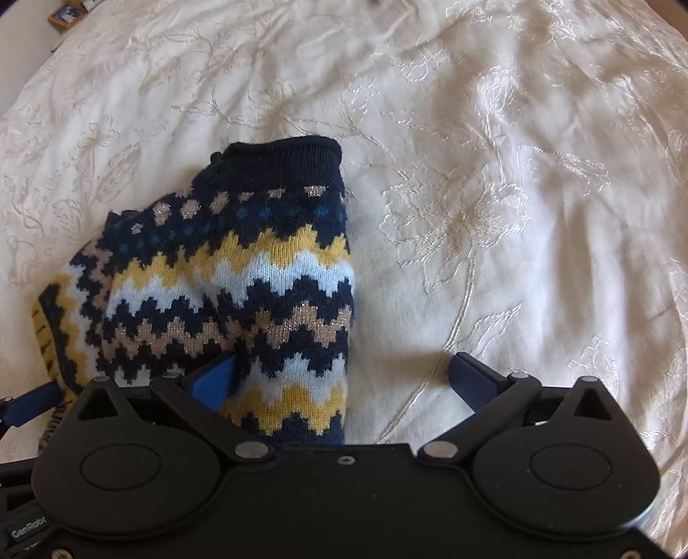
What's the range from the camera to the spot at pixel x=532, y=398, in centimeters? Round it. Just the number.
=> 7
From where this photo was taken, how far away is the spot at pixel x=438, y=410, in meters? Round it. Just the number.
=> 0.12
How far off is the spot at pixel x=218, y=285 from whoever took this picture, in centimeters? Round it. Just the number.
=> 14
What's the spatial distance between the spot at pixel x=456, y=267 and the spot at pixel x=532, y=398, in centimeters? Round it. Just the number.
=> 8
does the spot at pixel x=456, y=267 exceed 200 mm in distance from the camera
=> no
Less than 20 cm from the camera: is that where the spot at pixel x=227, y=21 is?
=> no
